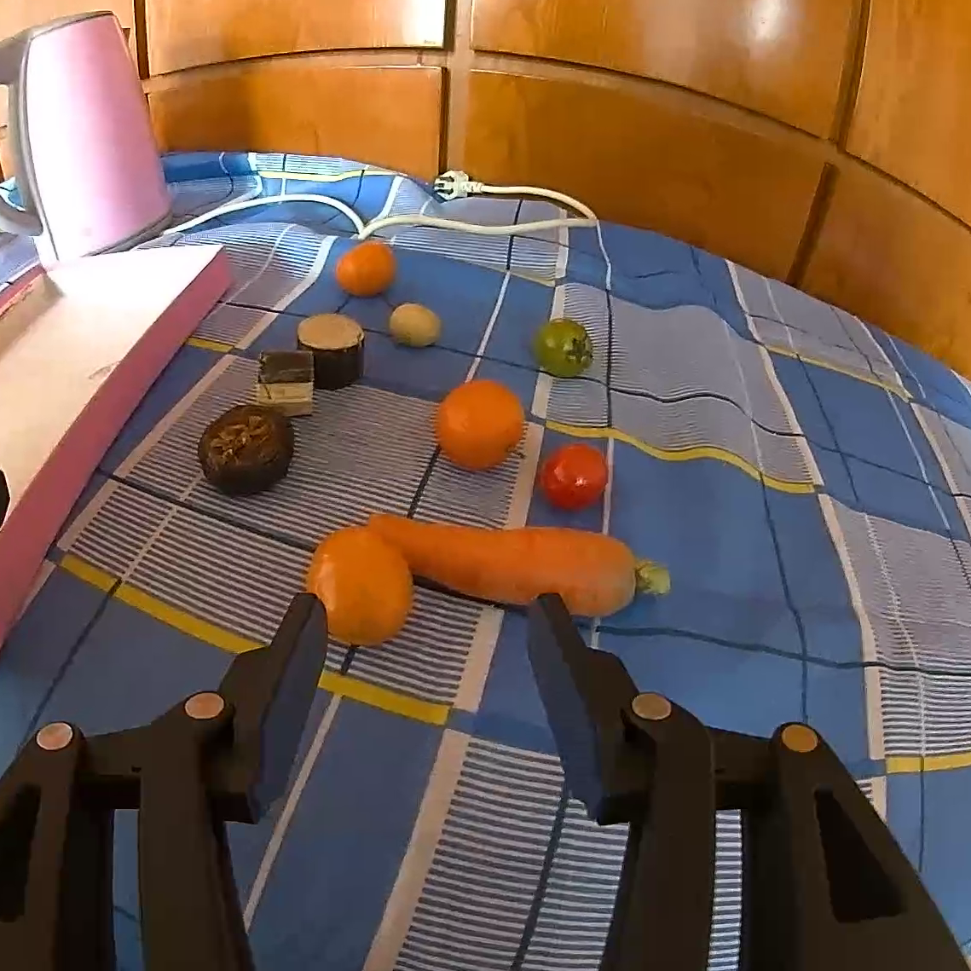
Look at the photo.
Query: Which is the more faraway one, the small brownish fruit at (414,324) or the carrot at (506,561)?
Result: the small brownish fruit
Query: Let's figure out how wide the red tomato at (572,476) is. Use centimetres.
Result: 2.9 cm
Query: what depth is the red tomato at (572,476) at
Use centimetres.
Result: 20.7 cm
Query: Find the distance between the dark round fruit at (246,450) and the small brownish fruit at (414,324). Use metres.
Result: 0.131 m
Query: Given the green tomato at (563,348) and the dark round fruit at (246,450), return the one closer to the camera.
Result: the dark round fruit
